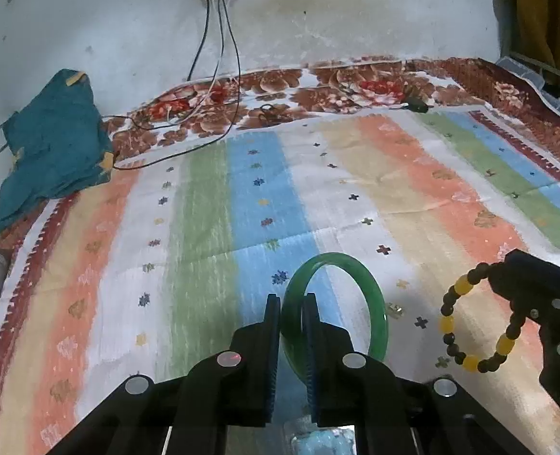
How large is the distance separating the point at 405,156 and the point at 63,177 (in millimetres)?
853

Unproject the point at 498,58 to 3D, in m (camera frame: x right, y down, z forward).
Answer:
(0.979, -0.778, 0.900)

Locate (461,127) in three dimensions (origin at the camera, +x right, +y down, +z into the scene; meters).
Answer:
(0.482, -0.271, 0.654)

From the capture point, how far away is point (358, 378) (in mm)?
69

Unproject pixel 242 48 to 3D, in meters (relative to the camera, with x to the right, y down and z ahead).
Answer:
(-0.129, -0.604, 0.864)

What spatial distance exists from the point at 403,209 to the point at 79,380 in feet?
1.716

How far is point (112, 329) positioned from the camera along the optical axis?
1.087 feet

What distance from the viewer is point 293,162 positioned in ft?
1.915

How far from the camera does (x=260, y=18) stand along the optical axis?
0.802 m

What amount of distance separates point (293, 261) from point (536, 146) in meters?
0.772

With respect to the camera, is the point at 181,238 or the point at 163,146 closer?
the point at 181,238

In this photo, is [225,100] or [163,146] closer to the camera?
[163,146]

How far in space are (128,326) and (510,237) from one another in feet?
1.863

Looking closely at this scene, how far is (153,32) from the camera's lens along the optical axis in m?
0.766

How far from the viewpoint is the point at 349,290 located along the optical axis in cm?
34.3

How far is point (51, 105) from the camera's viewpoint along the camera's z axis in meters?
0.743

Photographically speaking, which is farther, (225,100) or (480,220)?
(225,100)

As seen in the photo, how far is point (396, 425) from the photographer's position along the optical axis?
2.06 inches

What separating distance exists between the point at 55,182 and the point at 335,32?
39.42 inches

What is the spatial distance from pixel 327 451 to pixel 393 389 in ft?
0.683

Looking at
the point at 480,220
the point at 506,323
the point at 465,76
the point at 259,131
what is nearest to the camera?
the point at 506,323

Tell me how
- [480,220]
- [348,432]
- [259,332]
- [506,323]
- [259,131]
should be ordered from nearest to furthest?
[259,332], [348,432], [506,323], [480,220], [259,131]

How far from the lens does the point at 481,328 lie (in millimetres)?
268
